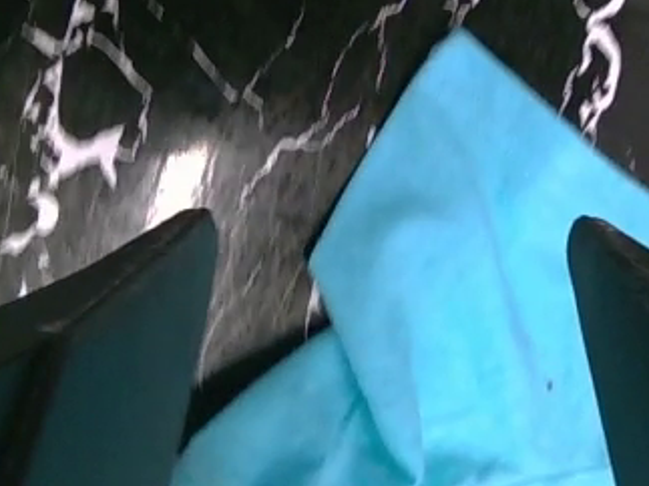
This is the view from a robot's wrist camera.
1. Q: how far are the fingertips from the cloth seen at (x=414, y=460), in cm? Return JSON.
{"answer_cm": 11.7}
